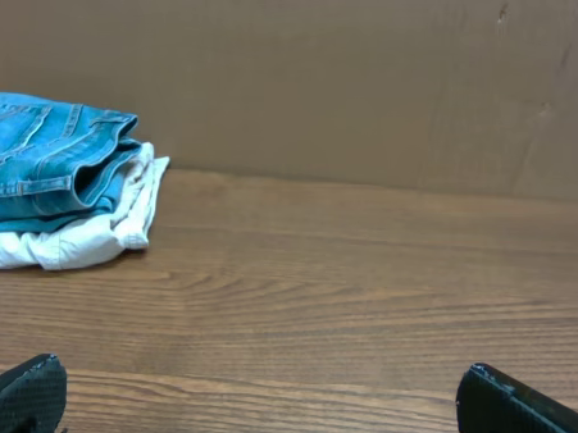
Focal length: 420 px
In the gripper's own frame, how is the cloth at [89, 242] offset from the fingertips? 0.160 metres left, then 0.102 metres down, then 0.262 metres forward
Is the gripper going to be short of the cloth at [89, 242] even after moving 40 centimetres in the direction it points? No
